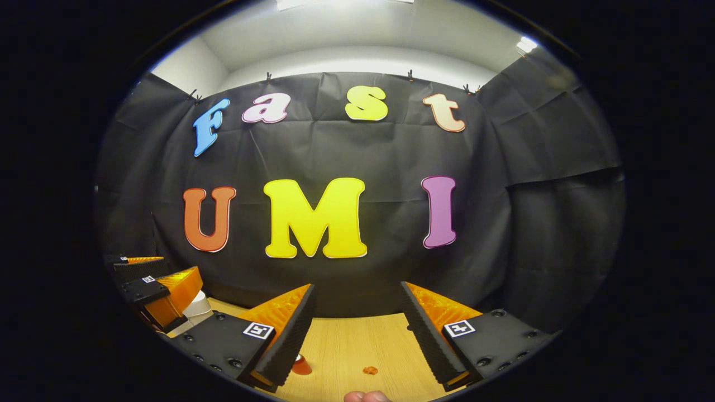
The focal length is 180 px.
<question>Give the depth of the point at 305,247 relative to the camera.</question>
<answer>Around 559 millimeters</answer>
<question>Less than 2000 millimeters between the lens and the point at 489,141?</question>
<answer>Yes</answer>
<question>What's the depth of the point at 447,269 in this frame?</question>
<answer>Around 631 millimeters</answer>
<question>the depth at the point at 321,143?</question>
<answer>Around 633 millimeters</answer>
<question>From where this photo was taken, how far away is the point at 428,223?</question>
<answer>Around 611 millimeters</answer>
